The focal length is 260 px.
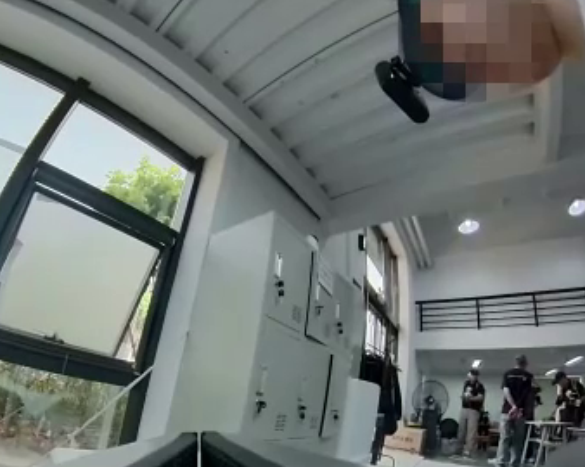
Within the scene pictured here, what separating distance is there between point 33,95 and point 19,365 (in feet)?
4.898

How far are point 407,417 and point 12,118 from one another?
25.928ft

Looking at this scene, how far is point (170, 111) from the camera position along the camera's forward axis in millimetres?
1509

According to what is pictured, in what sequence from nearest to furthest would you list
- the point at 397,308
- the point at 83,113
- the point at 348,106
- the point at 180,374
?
the point at 180,374 → the point at 83,113 → the point at 348,106 → the point at 397,308

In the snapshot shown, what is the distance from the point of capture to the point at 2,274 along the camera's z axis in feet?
2.366

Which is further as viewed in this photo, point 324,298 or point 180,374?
point 324,298

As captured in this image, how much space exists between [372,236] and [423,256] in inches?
108.09

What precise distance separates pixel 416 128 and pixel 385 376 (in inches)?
93.47

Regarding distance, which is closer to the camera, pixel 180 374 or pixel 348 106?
pixel 180 374

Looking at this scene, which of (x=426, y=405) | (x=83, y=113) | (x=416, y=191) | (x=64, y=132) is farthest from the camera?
(x=426, y=405)

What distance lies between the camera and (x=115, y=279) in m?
1.210

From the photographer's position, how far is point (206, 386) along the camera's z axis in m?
0.830

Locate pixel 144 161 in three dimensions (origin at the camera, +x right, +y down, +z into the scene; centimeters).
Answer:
(-90.1, -51.3, 153.4)

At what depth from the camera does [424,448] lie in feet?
12.930

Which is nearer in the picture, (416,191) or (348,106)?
(348,106)

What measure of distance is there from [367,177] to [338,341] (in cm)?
157.0

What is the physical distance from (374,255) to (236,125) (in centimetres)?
455.3

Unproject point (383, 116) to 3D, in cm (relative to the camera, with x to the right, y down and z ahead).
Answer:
(66.2, -83.1, 195.8)

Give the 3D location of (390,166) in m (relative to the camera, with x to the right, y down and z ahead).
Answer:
(0.824, -0.568, 2.350)

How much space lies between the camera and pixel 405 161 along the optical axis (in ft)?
7.490

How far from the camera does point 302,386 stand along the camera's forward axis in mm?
1007

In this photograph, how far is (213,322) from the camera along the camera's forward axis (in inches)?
38.88

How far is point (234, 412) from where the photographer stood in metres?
0.708
